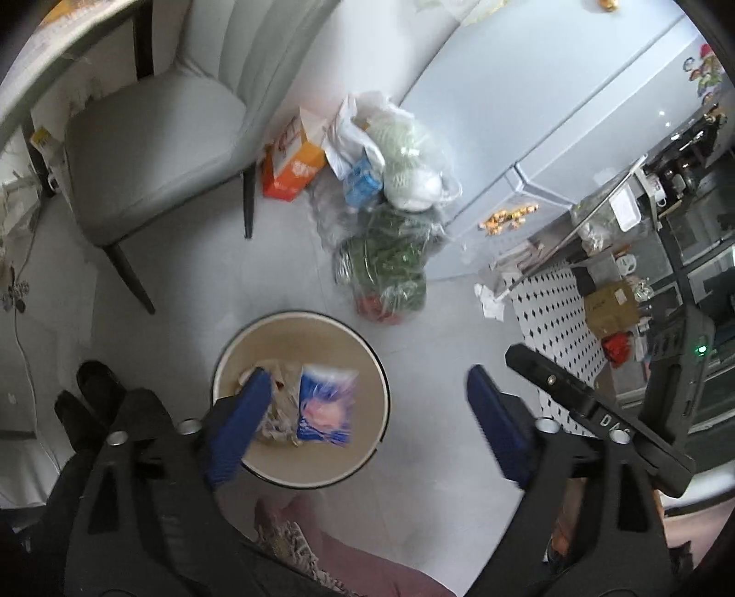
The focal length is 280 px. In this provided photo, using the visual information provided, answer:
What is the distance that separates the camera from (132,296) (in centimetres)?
59.8

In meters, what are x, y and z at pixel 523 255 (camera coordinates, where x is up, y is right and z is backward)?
(0.182, 0.733, -1.173)

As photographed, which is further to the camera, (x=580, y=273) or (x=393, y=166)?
(x=580, y=273)

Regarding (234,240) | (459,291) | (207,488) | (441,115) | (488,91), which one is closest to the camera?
(207,488)

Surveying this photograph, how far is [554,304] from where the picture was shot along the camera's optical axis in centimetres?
157.3

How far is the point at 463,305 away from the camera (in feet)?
3.761

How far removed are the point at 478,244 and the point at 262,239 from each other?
694 millimetres

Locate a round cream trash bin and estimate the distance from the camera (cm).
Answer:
(368, 354), 40.6 cm

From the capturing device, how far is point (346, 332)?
1.320 feet

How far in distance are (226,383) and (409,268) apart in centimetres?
56.4

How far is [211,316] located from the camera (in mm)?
700

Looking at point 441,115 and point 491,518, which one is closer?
point 441,115

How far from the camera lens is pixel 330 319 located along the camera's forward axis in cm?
39.6

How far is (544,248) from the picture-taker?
1151mm

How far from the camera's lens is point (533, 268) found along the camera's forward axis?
1197 millimetres

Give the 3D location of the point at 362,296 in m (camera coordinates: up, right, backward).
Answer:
(-0.006, -0.013, -0.841)

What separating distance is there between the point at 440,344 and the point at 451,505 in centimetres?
62.6

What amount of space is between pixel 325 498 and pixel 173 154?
884 mm
